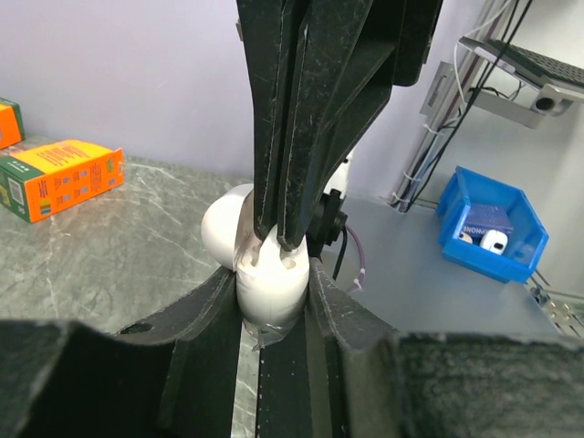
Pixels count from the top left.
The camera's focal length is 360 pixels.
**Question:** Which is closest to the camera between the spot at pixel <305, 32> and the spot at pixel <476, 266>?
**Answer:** the spot at pixel <305, 32>

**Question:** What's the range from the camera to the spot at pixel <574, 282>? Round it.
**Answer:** approx. 1.01 m

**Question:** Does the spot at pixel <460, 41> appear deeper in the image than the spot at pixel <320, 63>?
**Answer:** yes

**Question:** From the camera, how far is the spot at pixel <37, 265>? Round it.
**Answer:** approx. 0.44 m

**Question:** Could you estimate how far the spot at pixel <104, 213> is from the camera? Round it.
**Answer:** approx. 0.54 m

